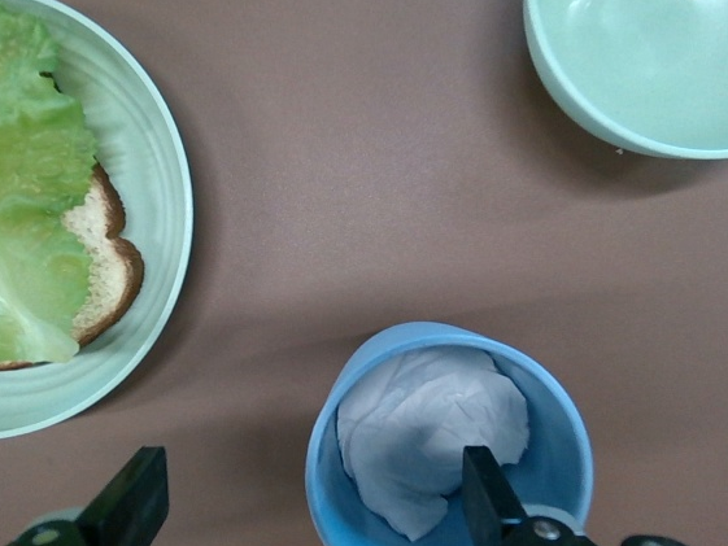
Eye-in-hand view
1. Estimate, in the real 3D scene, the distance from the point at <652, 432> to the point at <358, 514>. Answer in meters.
0.158
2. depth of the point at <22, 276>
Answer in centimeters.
19.2
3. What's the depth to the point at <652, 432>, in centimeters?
24.4
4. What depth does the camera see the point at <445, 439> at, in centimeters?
17.9
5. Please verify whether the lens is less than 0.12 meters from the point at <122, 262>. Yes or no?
No.
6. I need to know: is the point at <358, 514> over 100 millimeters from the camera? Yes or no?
Yes.
